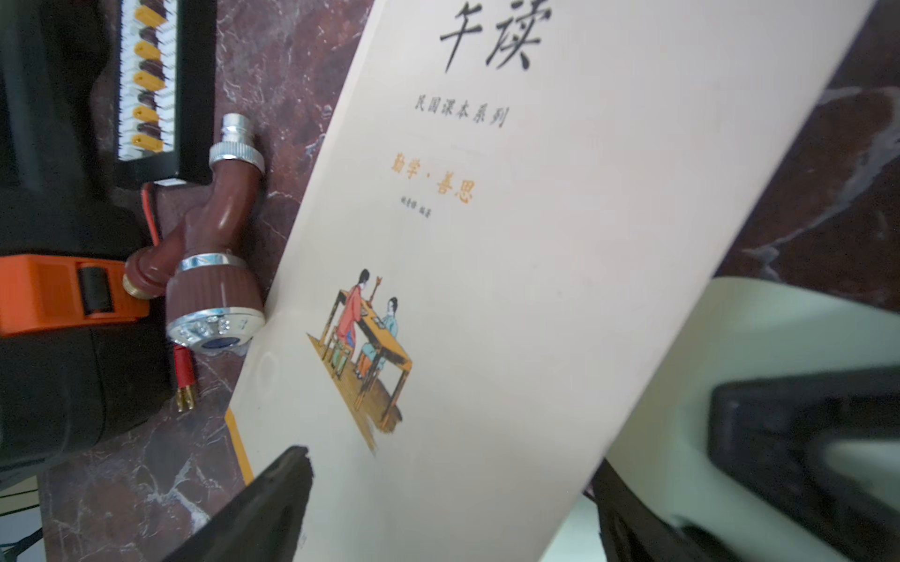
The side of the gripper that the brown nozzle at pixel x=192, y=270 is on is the left.
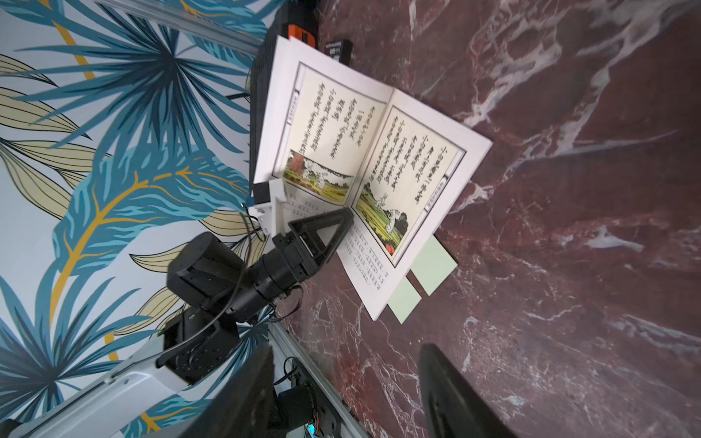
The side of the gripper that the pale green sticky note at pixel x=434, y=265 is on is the right.
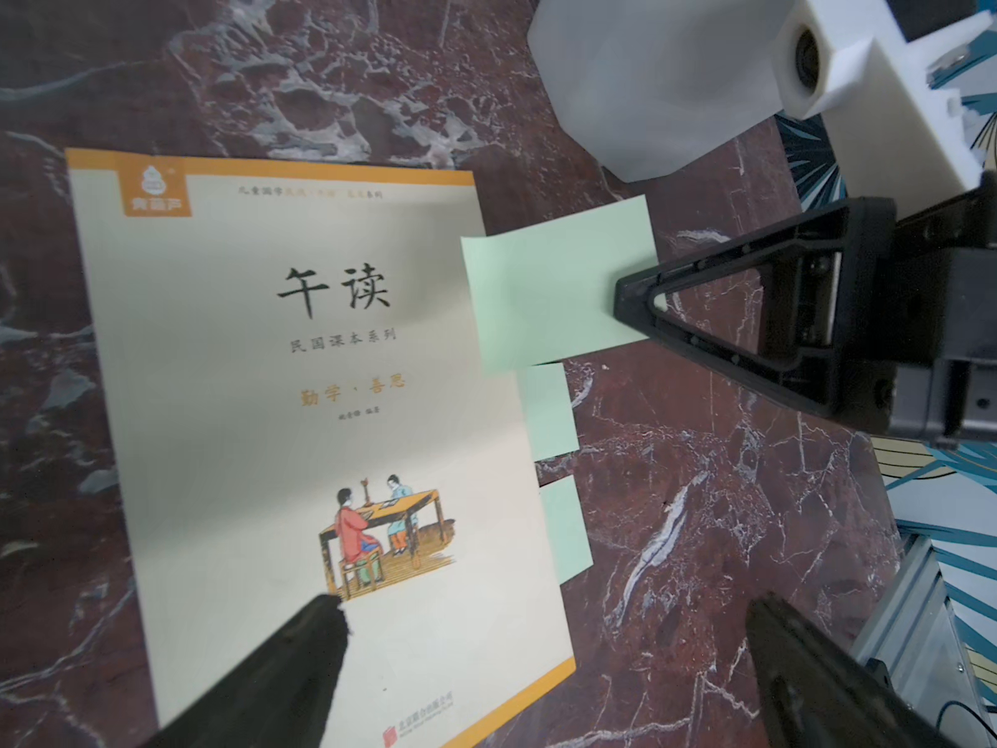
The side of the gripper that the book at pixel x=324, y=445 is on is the left.
